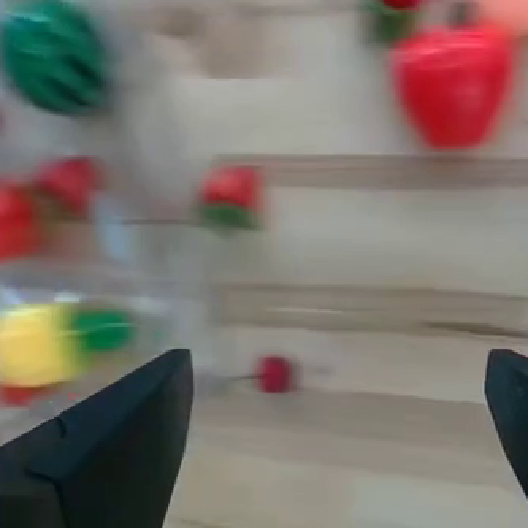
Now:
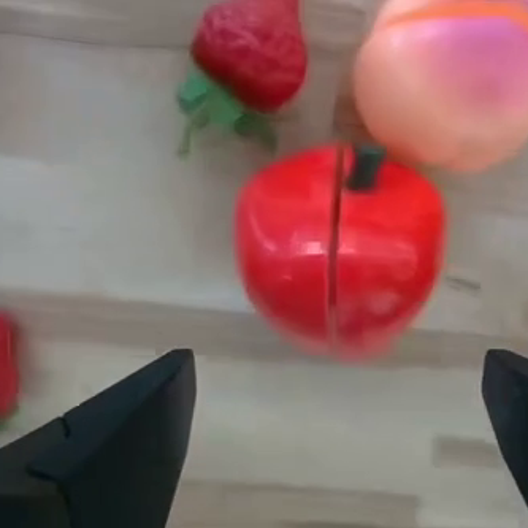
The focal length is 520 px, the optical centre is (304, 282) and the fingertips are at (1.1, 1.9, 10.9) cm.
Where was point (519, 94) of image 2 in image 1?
out of view
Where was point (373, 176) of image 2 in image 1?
[467, 19]
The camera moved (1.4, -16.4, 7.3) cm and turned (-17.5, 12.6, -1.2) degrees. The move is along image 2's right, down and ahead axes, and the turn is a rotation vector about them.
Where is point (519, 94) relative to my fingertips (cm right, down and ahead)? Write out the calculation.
Match in image 1: out of view, so can't triangulate
Depth ≈ 12.3 cm
Right of the camera = (x − centre x) × depth ÷ focal length = (519 − 304) × 12.3 ÷ 520 = 5.1 cm
Down from the camera = (y − centre y) × depth ÷ focal length = (94 − 282) × 12.3 ÷ 520 = -4.4 cm
Offset = (right, down, depth) − fingertips = (5.1, -4.4, 12.3) − (1.1, 1.9, 10.9) = (4.0, -6.3, 1.4) cm
Between the fingers? no
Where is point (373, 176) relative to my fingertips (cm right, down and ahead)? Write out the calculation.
Match in image 1: (467, 19)
Lens distortion: small
Corrected for the turn = (467, 19) rotated by (17.5, -12.6, 1.2) degrees = (378, -200)
Disparity in y = -200 − 176 = -376 px
Pixels from centre = -200 − 282 = -482 px
Depth = (focal length × move down − pixels from centre × move ahead) ÷ disparity = (520 × (-16.4) − (-482) × 7.3) ÷ (-376) = (-8528 − (-3518.6)) ÷ (-376) = -5009.4 ÷ (-376) = 13.3 cm
Right of the camera = (x − centre x) × depth ÷ focal length = (373 − 304) × 13.3 ÷ 520 = 1.8 cm
Down from the camera = (y − centre y) × depth ÷ focal length = (176 − 282) × 13.3 ÷ 520 = -2.7 cm
Offset = (right, down, depth) − fingertips = (1.8, -2.7, 13.3) − (1.1, 1.9, 10.9) = (0.7, -4.6, 2.4) cm
Between the fingers? no
